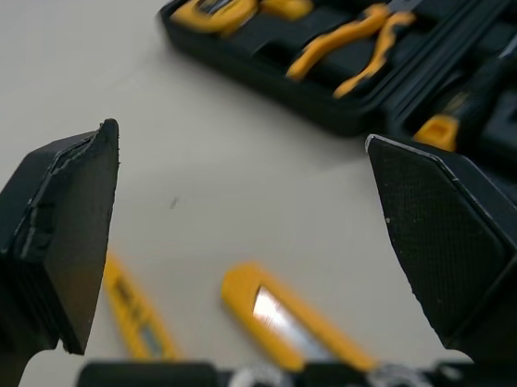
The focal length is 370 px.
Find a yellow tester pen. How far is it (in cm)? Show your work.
Position in the image: (291, 330)
Edges: (272, 356), (311, 307)
Size in pixels = sqrt((311 - 272)^2 + (356 - 307)^2) = 63 px
Real size ≈ 3.1 cm
Depth = focal length * real size / size in pixels = 370 * 3.1 / 63 = 18.2 cm
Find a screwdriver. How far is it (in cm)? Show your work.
Position in the image: (452, 128)
Edges: (464, 85), (491, 111)
Size in pixels = sqrt((491 - 464)^2 + (111 - 85)^2) = 37 px
Real size ≈ 2.1 cm
Depth = focal length * real size / size in pixels = 370 * 2.1 / 37 = 21.0 cm
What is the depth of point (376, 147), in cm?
9.7
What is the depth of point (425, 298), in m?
0.074
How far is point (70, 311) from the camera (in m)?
0.063
